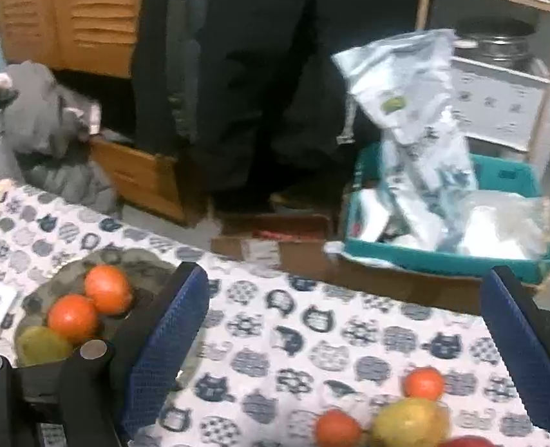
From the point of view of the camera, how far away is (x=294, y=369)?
417 mm

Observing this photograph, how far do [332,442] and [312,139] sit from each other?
1.713 ft

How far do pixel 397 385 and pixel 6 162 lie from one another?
77.3cm

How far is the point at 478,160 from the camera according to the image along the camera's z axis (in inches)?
27.70

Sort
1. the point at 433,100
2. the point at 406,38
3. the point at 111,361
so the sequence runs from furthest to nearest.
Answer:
the point at 433,100 → the point at 406,38 → the point at 111,361

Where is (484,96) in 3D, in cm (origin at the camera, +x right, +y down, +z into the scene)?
(40.4, -24.2, 66.4)

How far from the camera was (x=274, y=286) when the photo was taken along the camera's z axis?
48.1 cm

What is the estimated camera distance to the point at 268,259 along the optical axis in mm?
861

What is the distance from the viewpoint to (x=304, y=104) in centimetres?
69.7

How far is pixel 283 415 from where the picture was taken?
1.243 feet

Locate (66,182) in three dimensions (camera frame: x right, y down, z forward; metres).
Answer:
(-0.568, -0.089, 0.969)

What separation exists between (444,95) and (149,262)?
21.38 inches

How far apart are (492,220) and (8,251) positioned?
0.787 metres

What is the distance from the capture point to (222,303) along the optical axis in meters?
0.480

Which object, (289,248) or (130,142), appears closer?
(289,248)

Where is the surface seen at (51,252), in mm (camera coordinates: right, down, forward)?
(-350, 57, 551)

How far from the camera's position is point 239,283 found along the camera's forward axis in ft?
1.617

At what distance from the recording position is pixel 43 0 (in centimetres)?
80.3

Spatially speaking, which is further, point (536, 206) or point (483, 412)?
point (536, 206)

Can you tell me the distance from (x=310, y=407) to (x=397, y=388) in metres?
0.098

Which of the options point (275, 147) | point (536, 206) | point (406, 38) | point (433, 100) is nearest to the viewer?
point (536, 206)

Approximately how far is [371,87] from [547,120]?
2.467 feet

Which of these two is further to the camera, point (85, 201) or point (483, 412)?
point (85, 201)
